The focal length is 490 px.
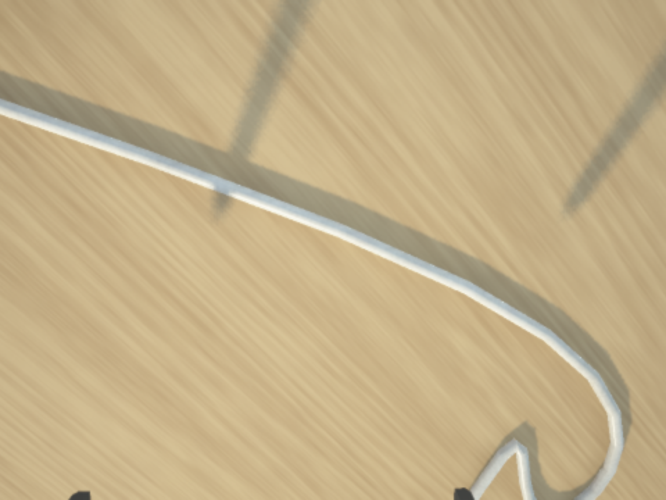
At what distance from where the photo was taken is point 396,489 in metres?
0.16

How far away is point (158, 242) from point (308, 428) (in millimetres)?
71

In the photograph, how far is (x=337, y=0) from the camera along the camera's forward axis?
113 millimetres

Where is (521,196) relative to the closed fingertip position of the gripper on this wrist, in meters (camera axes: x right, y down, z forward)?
(0.063, -0.072, 0.013)

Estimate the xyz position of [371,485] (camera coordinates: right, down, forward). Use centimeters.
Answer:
(1.2, 7.4, 15.5)

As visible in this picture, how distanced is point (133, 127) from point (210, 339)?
6.1 cm

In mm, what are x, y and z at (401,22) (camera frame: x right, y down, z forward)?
(16, -53, 115)

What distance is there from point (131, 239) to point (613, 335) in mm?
137

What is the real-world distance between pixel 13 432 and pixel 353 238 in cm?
12.0

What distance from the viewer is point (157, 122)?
120mm

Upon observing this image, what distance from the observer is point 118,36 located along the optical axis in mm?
114

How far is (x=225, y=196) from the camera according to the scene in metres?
0.13

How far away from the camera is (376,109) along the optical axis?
0.12 m

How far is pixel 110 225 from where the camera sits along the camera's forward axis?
128mm

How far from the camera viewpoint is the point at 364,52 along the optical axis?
11.7 cm

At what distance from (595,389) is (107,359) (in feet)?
0.46

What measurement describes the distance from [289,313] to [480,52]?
8.2 cm

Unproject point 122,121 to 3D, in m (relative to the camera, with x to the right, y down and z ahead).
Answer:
(-0.052, -0.032, 0.120)

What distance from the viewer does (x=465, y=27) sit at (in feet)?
0.38
